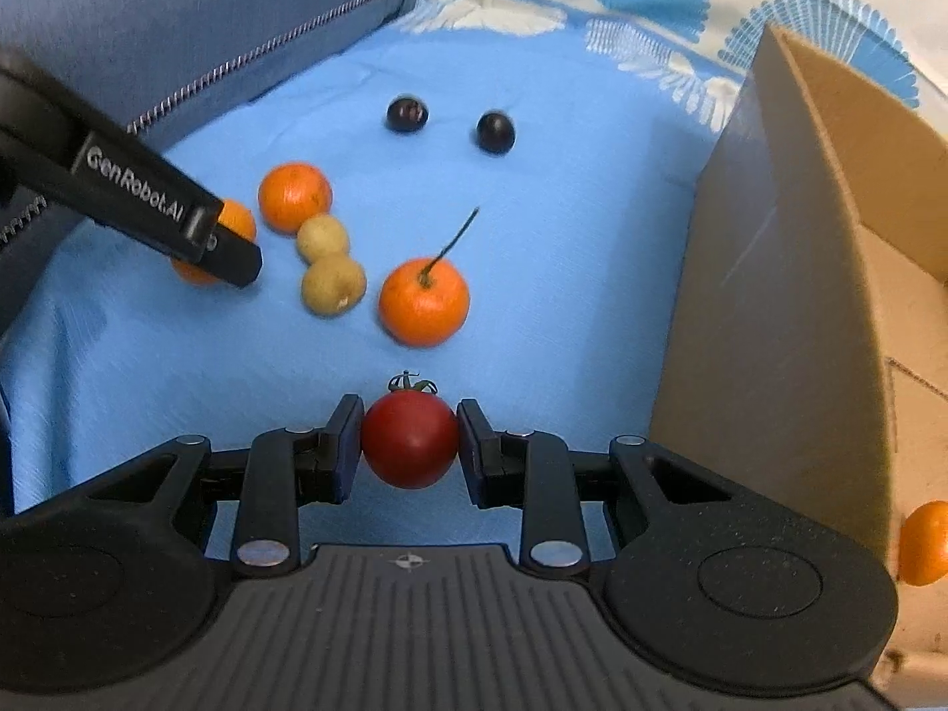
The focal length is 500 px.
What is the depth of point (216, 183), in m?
0.277
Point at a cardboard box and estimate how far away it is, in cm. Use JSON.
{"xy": [805, 367], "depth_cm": 9.4}
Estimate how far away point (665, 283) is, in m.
0.254
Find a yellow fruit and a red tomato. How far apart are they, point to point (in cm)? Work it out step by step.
Yellow fruit: at (321, 238), depth ~ 23.1 cm
Red tomato: at (410, 433), depth ~ 13.2 cm
Offset across the image ~ 7.6 cm
Depth offset = 23.1 - 13.2 = 9.9 cm
Total distance = sqrt(offset across the image**2 + depth offset**2) = sqrt(7.6**2 + 9.9**2) = 12.5 cm
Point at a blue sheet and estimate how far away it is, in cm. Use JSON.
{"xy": [118, 358], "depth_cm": 20.1}
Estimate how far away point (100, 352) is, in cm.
20.1
